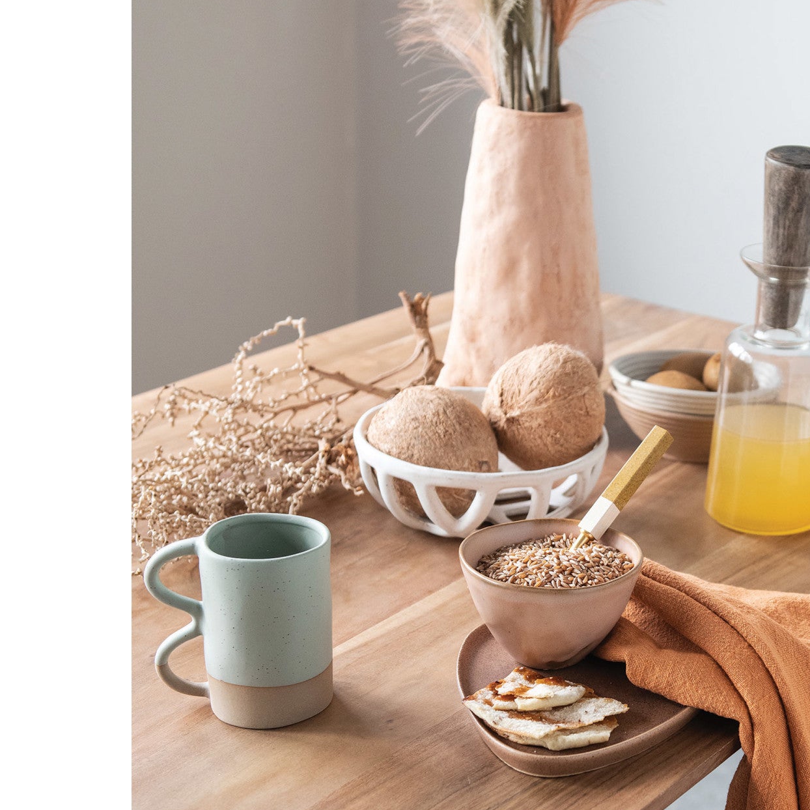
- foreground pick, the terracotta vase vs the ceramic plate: ceramic plate
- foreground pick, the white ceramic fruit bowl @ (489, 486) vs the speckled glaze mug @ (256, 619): speckled glaze mug
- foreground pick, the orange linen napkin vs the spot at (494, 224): orange linen napkin
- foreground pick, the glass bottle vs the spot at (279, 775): spot at (279, 775)
